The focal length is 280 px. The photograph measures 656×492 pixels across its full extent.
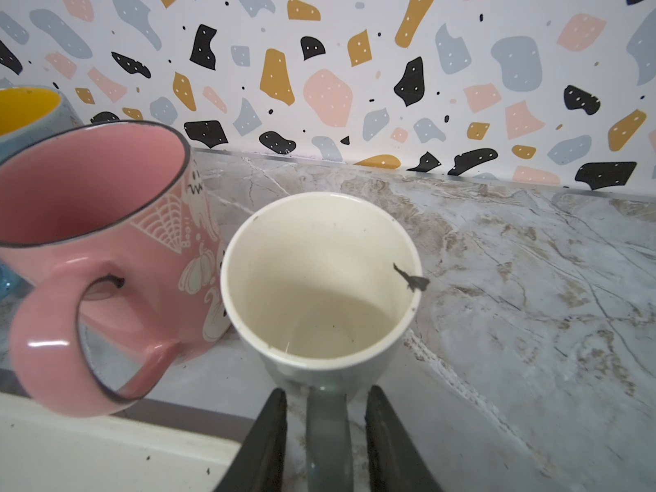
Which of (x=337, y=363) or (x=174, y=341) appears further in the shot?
(x=174, y=341)

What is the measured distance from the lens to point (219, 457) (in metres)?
0.151

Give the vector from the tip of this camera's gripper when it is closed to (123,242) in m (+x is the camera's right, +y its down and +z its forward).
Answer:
(-0.075, -0.051, 0.009)

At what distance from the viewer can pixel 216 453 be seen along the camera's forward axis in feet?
0.498

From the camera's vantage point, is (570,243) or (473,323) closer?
(473,323)

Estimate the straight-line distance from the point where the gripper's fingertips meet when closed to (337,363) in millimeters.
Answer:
19

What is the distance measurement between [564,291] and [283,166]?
294 mm

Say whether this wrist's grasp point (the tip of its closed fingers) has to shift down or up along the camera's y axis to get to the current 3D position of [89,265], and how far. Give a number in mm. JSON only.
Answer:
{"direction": "up", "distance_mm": 43}

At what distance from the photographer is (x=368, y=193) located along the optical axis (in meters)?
0.301

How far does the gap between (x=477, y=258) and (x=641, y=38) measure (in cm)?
23.0

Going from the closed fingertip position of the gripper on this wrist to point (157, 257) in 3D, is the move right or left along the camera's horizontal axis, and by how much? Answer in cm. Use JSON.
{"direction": "left", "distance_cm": 7.1}

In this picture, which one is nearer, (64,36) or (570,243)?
(570,243)

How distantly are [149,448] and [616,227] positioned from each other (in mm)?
420

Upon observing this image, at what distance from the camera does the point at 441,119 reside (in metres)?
0.316

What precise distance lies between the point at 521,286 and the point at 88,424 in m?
0.312

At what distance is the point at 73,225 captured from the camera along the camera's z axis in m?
0.145

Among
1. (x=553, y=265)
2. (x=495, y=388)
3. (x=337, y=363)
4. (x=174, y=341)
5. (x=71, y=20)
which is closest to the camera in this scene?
(x=337, y=363)

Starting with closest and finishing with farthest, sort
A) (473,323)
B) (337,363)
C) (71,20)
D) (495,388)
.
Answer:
(337,363) → (495,388) → (473,323) → (71,20)

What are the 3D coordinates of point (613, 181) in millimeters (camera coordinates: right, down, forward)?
(339, -73, 330)

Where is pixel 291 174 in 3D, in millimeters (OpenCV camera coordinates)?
(-43, -77, 320)

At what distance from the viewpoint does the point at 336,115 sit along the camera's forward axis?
1.089ft

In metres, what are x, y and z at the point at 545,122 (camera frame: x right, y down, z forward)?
(0.236, -0.125, 0.300)

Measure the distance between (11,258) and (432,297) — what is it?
0.234 m

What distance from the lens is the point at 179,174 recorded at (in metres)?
0.119

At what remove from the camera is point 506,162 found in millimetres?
336

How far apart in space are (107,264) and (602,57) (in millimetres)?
405

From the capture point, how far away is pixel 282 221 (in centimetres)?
12.6
